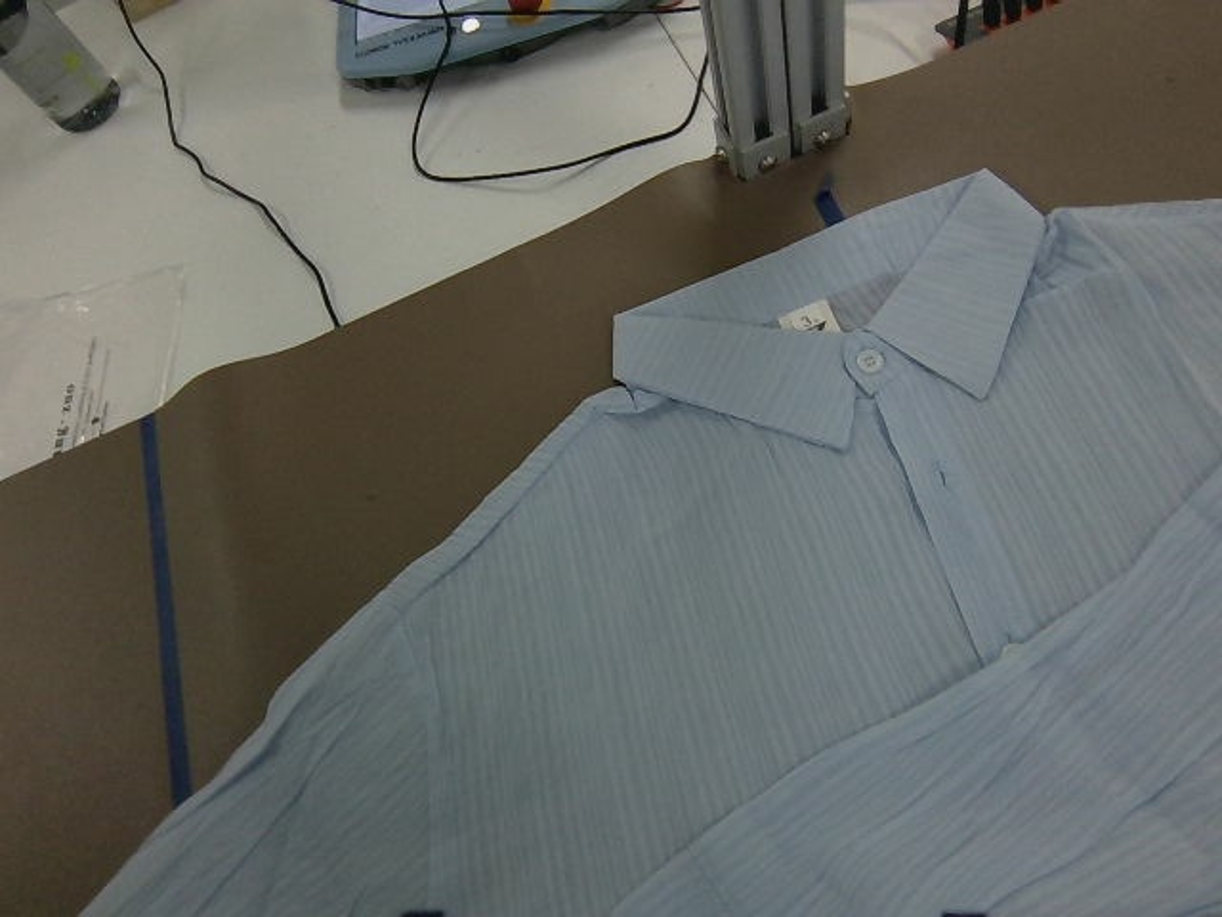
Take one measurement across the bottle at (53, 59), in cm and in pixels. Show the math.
Real span ~ 6.7 cm
Endpoints: (21, 89), (76, 39)
Span in pixels = sqrt((76 - 21)**2 + (89 - 39)**2) = 74 px
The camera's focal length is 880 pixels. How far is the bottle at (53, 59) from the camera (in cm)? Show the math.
Depth = focal length * real span / span in pixels = 880 * 6.7 / 74 = 79.7 cm
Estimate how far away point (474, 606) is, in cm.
41.5
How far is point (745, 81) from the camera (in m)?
0.425
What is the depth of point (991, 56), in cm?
48.2
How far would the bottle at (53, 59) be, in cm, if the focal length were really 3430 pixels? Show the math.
Depth = focal length * real span / span in pixels = 3430 * 6.7 / 74 = 310.6 cm
